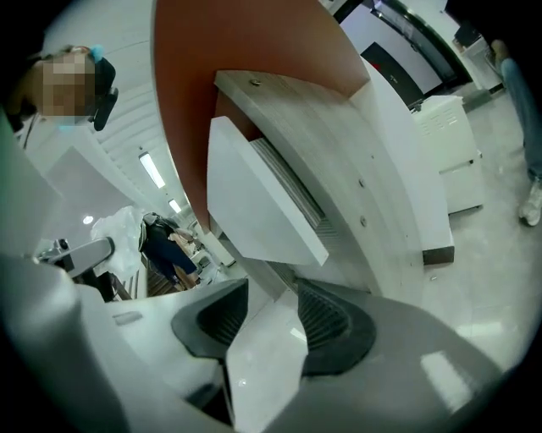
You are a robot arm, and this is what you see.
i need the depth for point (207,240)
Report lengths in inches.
Roughly 64.7 in from the viewpoint.
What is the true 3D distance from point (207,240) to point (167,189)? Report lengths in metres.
2.602 m or so.
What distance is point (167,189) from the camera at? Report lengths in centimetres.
Roughly 293.3 cm.
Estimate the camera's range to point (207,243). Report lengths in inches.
64.5 in from the camera.
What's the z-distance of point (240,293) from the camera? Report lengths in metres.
It's roughly 0.085 m from the lens.
